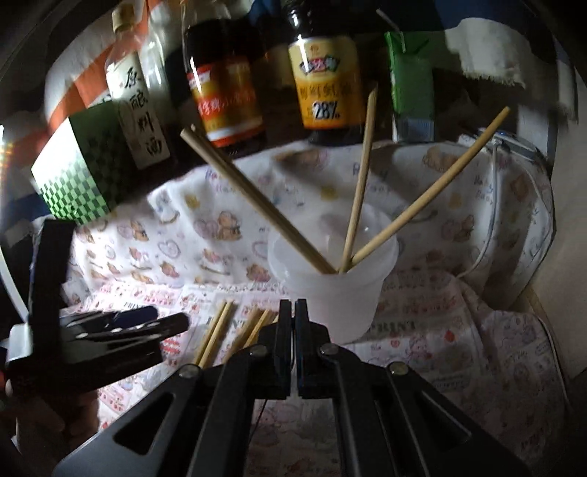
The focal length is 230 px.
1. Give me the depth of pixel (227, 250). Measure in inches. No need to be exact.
Estimated at 10 in.
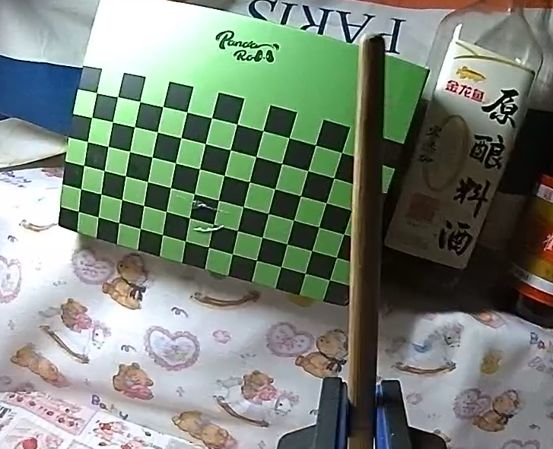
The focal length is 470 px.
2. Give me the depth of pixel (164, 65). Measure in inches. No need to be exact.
Estimated at 9 in.
